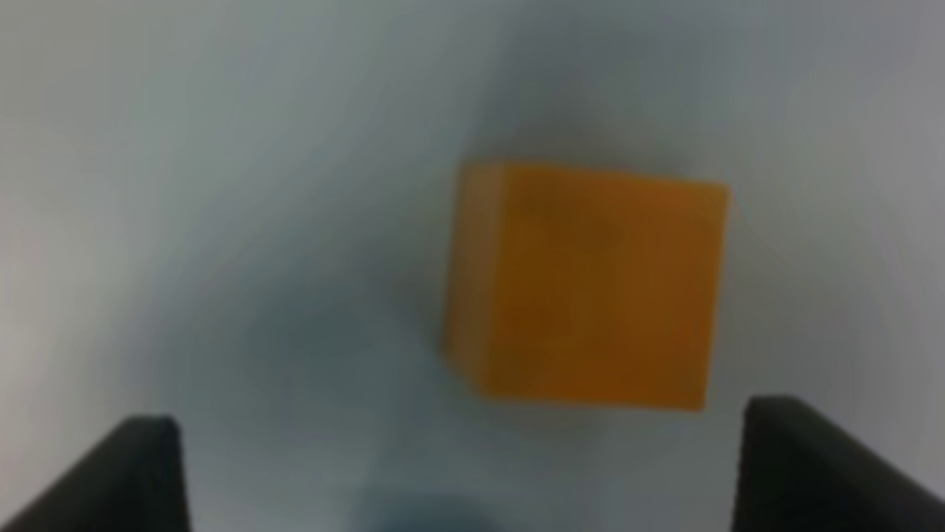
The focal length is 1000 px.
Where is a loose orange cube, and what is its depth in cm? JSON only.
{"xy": [588, 285], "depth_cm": 15.8}
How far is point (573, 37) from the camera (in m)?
0.20
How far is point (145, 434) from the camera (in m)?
0.11
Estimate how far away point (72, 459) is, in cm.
18.5
